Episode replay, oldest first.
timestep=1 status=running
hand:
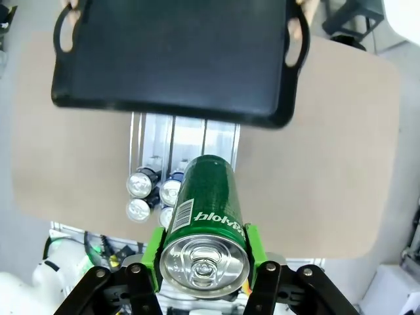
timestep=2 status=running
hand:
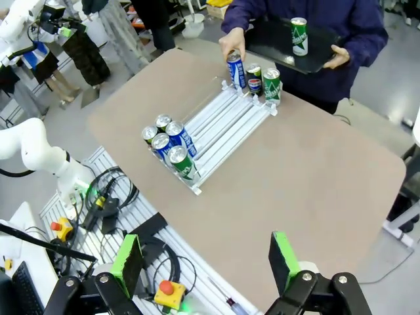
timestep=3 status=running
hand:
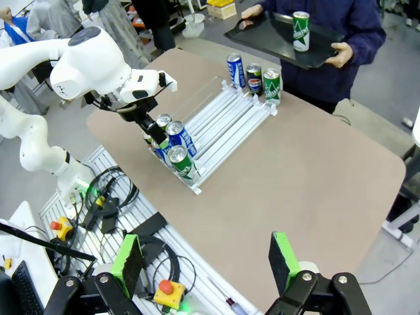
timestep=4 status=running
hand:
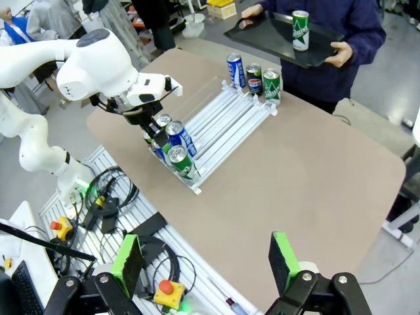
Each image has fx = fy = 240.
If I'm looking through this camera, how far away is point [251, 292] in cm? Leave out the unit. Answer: 52.0
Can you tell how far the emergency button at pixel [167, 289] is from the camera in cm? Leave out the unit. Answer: 61.5
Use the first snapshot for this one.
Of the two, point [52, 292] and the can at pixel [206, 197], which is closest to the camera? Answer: can at pixel [206, 197]
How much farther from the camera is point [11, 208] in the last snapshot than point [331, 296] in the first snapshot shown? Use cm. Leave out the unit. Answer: 211.2
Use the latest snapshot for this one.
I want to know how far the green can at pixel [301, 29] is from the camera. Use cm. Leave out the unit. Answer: 58.1
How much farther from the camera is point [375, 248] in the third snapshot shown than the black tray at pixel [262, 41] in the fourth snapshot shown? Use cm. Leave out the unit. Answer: 50.8
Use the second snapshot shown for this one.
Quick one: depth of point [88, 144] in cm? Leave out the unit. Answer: 238.1
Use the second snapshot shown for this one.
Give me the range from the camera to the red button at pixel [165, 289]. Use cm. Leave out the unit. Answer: 61.6
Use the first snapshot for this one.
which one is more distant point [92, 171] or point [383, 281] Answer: point [383, 281]
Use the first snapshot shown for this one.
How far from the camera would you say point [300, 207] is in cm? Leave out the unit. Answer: 58.0
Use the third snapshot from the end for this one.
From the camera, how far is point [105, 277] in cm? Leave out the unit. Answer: 9.8
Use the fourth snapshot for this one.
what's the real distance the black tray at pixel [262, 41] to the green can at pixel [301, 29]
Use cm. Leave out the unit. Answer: 15.9
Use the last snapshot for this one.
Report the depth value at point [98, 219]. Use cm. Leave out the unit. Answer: 90.5
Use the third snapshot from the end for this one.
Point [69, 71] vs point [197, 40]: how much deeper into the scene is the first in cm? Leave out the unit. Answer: 73.9
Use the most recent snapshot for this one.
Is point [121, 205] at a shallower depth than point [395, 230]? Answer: Yes.
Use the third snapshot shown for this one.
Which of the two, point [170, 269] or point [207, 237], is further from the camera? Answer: point [170, 269]
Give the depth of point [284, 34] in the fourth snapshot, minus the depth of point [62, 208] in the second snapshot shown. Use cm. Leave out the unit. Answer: -27.9
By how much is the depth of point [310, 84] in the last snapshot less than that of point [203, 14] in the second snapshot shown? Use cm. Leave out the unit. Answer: 227.8
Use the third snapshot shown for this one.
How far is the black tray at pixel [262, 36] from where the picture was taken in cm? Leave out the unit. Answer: 72.1
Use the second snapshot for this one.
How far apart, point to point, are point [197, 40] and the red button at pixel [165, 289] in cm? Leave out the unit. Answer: 290.8
